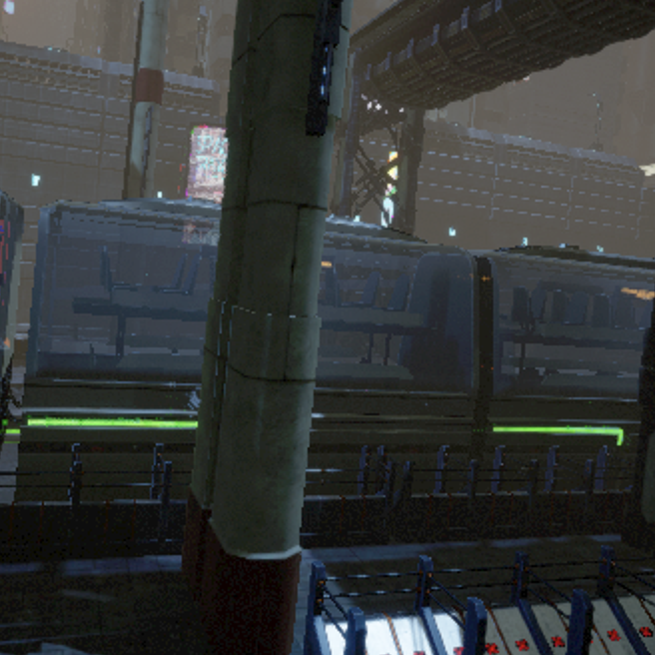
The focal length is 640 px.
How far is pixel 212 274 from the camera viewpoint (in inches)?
476

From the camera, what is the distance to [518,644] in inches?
277

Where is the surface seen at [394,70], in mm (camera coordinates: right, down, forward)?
(2024, -8146, 19920)

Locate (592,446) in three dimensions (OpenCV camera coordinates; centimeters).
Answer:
(524, 232, 1376)

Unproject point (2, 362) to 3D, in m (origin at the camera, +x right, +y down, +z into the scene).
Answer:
(-5.50, 0.57, 10.32)

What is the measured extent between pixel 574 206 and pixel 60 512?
4188 centimetres

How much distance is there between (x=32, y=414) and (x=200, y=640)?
13.9ft

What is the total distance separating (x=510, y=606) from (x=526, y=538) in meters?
4.30

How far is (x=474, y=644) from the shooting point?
6092mm

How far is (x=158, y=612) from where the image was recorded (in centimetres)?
753

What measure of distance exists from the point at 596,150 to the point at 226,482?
1839 inches

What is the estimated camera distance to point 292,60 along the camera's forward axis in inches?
240

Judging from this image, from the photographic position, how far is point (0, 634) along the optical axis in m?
6.66

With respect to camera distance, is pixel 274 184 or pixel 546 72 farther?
pixel 546 72

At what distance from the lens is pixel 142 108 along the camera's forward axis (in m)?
20.1

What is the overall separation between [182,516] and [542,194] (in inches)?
1529

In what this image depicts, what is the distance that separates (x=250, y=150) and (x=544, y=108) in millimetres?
54489

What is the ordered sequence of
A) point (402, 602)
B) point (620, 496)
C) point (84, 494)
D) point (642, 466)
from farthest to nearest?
point (620, 496) → point (642, 466) → point (84, 494) → point (402, 602)

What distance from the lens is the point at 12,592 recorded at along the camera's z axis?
7.45m

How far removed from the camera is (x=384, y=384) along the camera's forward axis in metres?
12.8

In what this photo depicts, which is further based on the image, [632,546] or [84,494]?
[632,546]

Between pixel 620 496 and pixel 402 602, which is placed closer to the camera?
pixel 402 602

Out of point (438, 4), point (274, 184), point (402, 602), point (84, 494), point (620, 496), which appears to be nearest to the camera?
point (274, 184)
